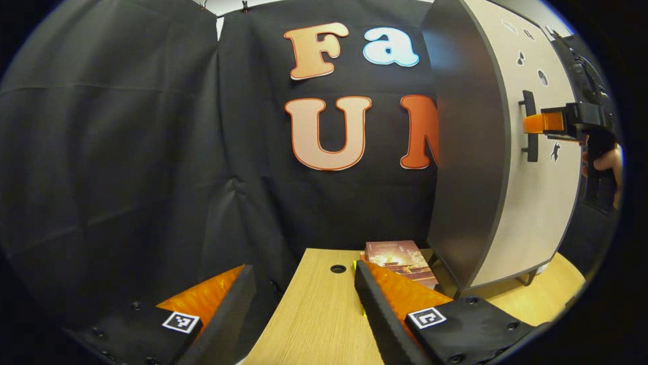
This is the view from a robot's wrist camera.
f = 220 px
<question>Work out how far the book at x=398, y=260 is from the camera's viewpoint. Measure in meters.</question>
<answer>I'd estimate 0.579 m.</answer>
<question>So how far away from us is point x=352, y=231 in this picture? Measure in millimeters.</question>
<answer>The depth is 890 mm.</answer>
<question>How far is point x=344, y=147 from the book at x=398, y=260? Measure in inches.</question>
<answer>I get 19.6 in.</answer>
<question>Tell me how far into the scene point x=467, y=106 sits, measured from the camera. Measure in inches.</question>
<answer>About 15.8 in from the camera.</answer>
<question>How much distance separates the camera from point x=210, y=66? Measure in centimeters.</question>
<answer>64.2 cm.</answer>
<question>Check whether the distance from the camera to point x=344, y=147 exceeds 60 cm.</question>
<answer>yes</answer>
